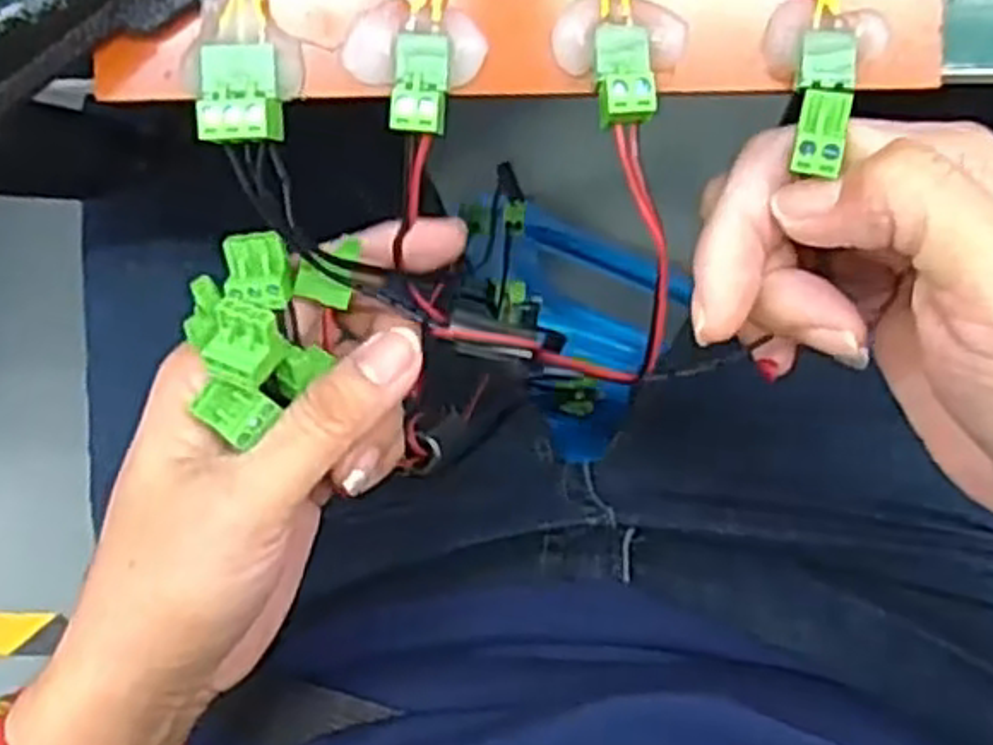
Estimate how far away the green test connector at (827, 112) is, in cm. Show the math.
Edges: (832, 25), (820, 181)
Real size ≈ 3.5 cm
Size in the image = √((832 − 820)² + (181 − 25)²) = 156 px
Focal length ≈ 1050 px
Depth = focal length × real size / size in the image = 1050 × 3.5 / 156 = 23.6 cm
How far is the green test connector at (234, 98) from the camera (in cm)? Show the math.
Edges: (239, 41), (239, 143)
Real size ≈ 2.3 cm
Size in the image = 143 − 41 = 102 px
Depth = focal length × real size / size in the image = 1050 × 2.3 / 102 = 23.7 cm
